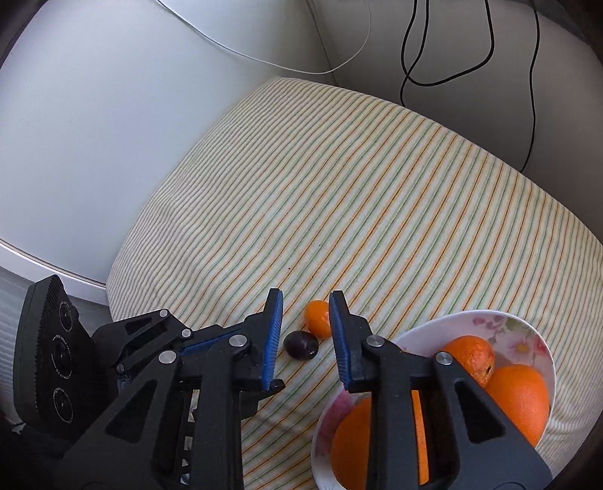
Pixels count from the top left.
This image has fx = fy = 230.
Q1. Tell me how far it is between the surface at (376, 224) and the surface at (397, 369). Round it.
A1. about 12 centimeters

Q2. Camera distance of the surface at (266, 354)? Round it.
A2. about 7 centimeters

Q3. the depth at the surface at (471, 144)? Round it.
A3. about 16 centimeters

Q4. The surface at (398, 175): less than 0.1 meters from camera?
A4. no

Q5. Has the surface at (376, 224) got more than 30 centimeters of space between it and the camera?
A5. no

